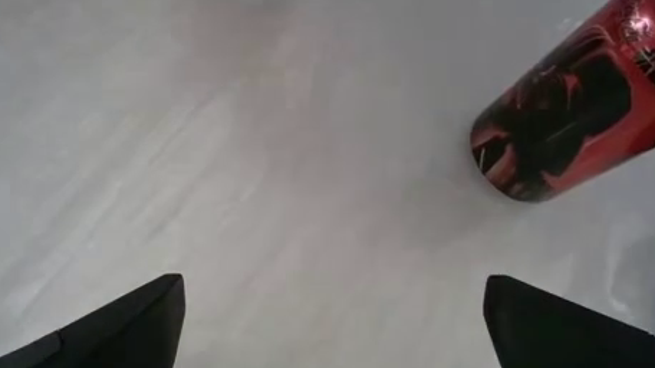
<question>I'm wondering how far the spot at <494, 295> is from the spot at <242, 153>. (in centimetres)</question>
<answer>Just about 16.7cm.</answer>
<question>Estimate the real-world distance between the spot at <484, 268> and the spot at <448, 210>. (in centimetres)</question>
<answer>Straight line: 3.7cm.</answer>
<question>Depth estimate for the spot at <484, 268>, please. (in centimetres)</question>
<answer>Looks like 26.2cm.</answer>
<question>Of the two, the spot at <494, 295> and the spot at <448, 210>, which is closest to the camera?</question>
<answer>The spot at <494, 295> is closer to the camera.</answer>
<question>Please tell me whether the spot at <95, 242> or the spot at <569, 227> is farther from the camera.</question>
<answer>That would be the spot at <569, 227>.</answer>
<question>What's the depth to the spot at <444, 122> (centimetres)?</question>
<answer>Approximately 29.2cm.</answer>
